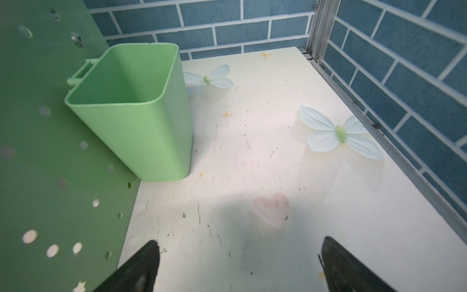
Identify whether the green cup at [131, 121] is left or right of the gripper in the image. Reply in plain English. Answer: Left, as far as I can tell.
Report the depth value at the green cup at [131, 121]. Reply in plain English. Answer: Depth: 11.4 centimetres.
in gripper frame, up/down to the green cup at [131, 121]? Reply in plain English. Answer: Should be 5.4 centimetres up.
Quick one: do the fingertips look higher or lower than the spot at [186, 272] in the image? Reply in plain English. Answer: In the image, the fingertips appear higher than the spot at [186, 272].
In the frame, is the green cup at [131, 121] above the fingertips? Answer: Yes.
